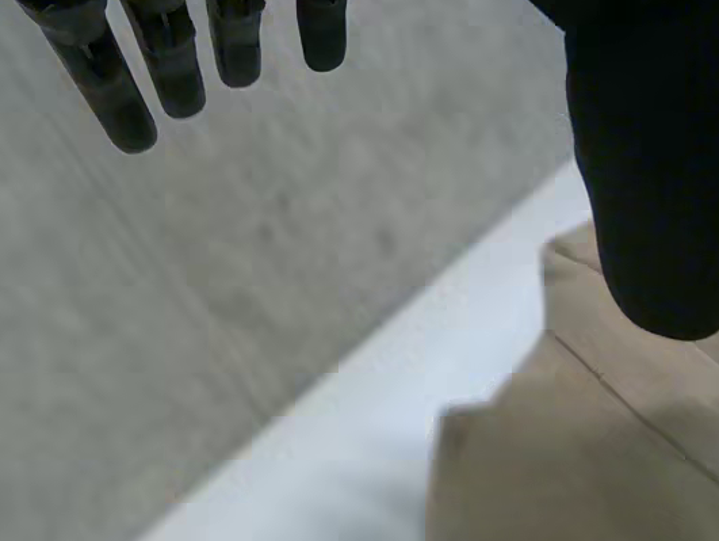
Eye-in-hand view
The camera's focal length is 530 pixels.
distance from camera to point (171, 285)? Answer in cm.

47.6 cm from the camera.

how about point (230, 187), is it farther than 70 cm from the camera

no

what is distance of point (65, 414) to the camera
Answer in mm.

Close to 417 mm.

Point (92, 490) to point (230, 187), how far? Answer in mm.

291 mm or so.

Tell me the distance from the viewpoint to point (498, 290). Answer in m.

That's 0.429 m.

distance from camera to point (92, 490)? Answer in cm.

Around 41.6 cm.

